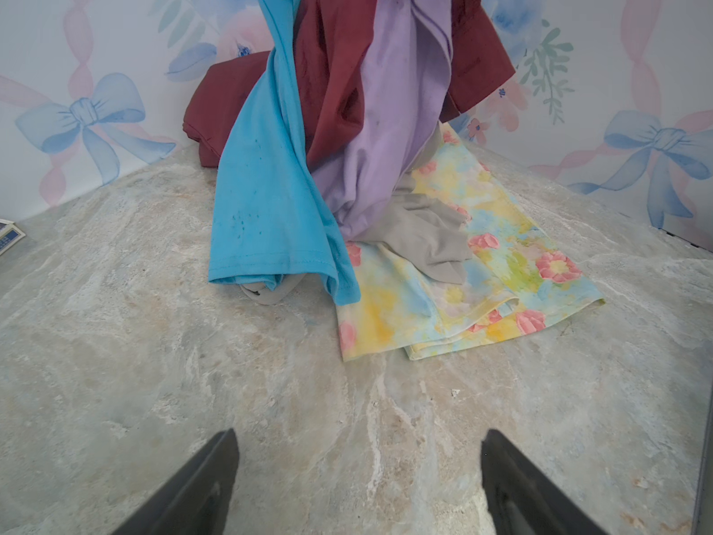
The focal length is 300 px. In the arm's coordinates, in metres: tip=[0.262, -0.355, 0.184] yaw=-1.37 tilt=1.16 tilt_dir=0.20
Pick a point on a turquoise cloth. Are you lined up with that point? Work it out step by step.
Turquoise cloth: pixel (274, 231)
Spot straight below the gripper: (353, 501)
Offset right in the image ≈ -0.072 m
Offset up in the image ≈ 0.181 m
Image right, in the arm's axes = (cos(yaw), sin(yaw)) = (cos(-1.37), sin(-1.37)) = (0.199, -0.980)
Image up, in the arm's axes = (-sin(yaw), cos(yaw)) = (0.980, 0.199)
Move = offset right × image right + offset up × image up = -0.072 × (0.199, -0.980) + 0.181 × (0.980, 0.199) = (0.163, 0.107) m
Goal = tip + move = (0.262, -0.355) + (0.163, 0.107) = (0.425, -0.248) m
Length of the move = √(0.163² + 0.107²) = 0.195 m
Lined up (within 0.02 m)? 0.195 ≥ 0.02, so no
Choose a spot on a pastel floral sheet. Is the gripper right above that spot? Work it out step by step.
Pastel floral sheet: pixel (524, 288)
Spot straight below the gripper: (353, 501)
Offset right in the image ≈ 0.198 m
Offset up in the image ≈ 0.186 m
Image right, in the arm's axes = (cos(yaw), sin(yaw)) = (cos(-1.37), sin(-1.37)) = (0.199, -0.980)
Image up, in the arm's axes = (-sin(yaw), cos(yaw)) = (0.980, 0.199)
Move = offset right × image right + offset up × image up = 0.198 × (0.199, -0.980) + 0.186 × (0.980, 0.199) = (0.222, -0.157) m
Goal = tip + move = (0.262, -0.355) + (0.222, -0.157) = (0.484, -0.512) m
Length of the move = √(0.222² + (-0.157)²) = 0.272 m
Lined up (within 0.02 m)? 0.272 ≥ 0.02, so no
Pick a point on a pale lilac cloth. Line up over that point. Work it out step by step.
Pale lilac cloth: pixel (405, 69)
Spot straight below the gripper: (353, 501)
Offset right in the image ≈ 0.044 m
Offset up in the image ≈ 0.274 m
Image right, in the arm's axes = (cos(yaw), sin(yaw)) = (cos(-1.37), sin(-1.37)) = (0.199, -0.980)
Image up, in the arm's axes = (-sin(yaw), cos(yaw)) = (0.980, 0.199)
Move = offset right × image right + offset up × image up = 0.044 × (0.199, -0.980) + 0.274 × (0.980, 0.199) = (0.277, 0.011) m
Goal = tip + move = (0.262, -0.355) + (0.277, 0.011) = (0.539, -0.344) m
Length of the move = √(0.277² + 0.011²) = 0.277 m
Already lined up (within 0.02 m)? 0.277 ≥ 0.02, so no
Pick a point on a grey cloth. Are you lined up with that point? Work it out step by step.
Grey cloth: pixel (417, 227)
Spot straight below the gripper: (353, 501)
Offset right in the image ≈ 0.080 m
Offset up in the image ≈ 0.261 m
Image right, in the arm's axes = (cos(yaw), sin(yaw)) = (cos(-1.37), sin(-1.37)) = (0.199, -0.980)
Image up, in the arm's axes = (-sin(yaw), cos(yaw)) = (0.980, 0.199)
Move = offset right × image right + offset up × image up = 0.080 × (0.199, -0.980) + 0.261 × (0.980, 0.199) = (0.272, -0.026) m
Goal = tip + move = (0.262, -0.355) + (0.272, -0.026) = (0.534, -0.381) m
Length of the move = √(0.272² + (-0.026)²) = 0.273 m
Lined up (within 0.02 m)? 0.273 ≥ 0.02, so no
